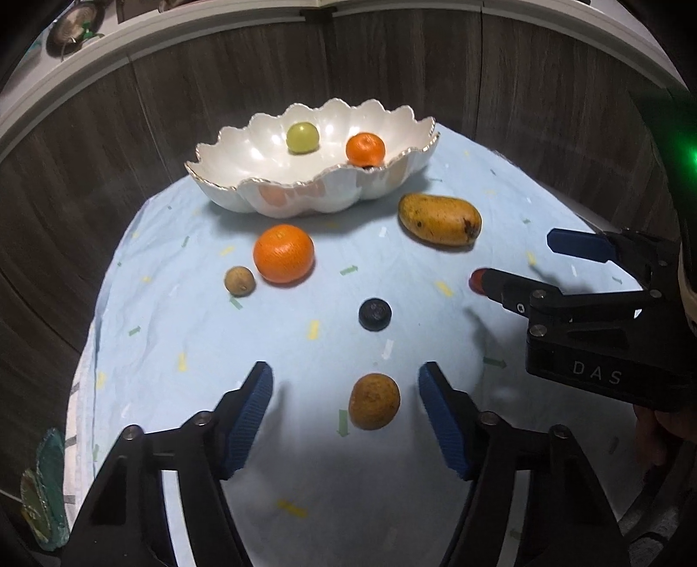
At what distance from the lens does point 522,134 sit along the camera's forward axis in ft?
1.09

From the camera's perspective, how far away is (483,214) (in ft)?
0.76

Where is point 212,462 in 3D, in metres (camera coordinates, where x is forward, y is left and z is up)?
(0.057, 0.037, -0.046)

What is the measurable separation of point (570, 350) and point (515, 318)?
101mm

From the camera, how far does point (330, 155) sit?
324mm

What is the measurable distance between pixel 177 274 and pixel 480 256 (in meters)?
0.27

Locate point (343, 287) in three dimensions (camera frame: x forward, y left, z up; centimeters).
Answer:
(19.0, 0.2, 0.6)

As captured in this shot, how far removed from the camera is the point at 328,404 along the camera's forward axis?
0.14m

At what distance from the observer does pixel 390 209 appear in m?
0.24

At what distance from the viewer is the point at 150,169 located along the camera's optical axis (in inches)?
13.54

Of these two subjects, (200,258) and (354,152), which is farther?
(354,152)

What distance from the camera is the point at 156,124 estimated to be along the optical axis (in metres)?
0.30

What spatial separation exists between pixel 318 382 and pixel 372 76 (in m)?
0.61

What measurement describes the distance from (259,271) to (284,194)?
6.0 cm

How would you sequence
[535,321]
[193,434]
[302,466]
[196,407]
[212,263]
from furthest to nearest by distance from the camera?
[212,263]
[196,407]
[302,466]
[535,321]
[193,434]

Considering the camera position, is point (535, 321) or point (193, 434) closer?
point (193, 434)

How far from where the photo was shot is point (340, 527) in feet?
0.31

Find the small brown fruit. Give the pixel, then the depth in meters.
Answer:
(373, 401), 0.117 meters
